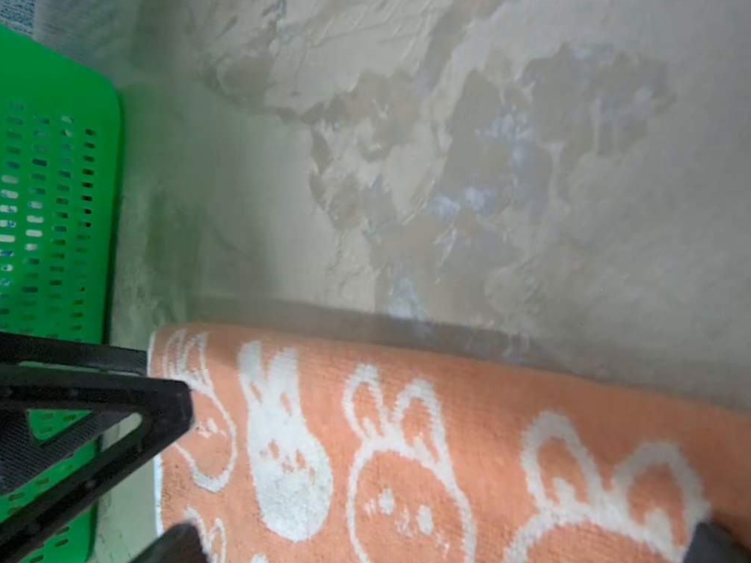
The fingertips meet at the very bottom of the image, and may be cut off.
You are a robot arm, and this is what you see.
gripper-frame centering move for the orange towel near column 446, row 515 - 0.2 cm to the right, then 2.9 cm down
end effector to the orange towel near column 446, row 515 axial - 3.2 cm
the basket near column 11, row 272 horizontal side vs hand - left
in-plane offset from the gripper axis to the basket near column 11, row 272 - 23.0 cm to the left, then 3.2 cm down
